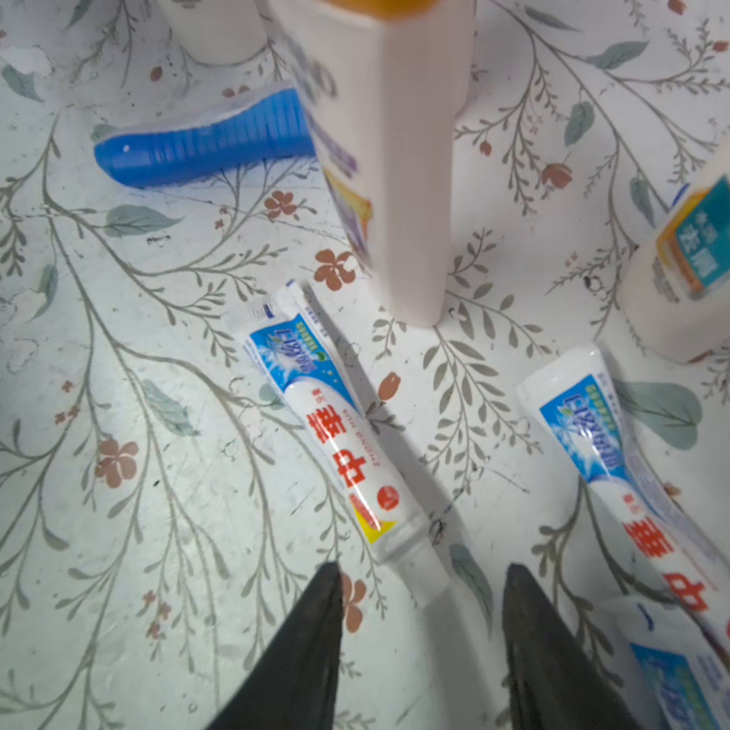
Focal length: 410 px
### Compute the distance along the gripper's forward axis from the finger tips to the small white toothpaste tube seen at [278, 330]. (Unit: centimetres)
Approx. 6.7 cm

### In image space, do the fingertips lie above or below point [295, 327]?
Below

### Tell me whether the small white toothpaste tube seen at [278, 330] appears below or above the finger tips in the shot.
Above

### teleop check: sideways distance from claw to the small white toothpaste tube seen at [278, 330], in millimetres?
Left by 51 mm

